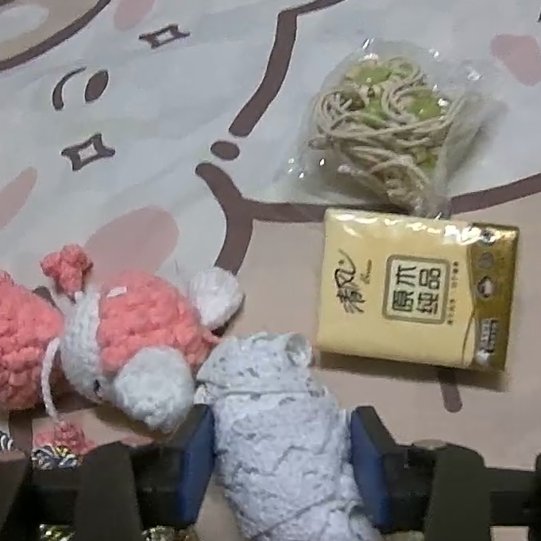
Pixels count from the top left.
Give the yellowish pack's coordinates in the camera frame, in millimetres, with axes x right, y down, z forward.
(44, 5, 208)
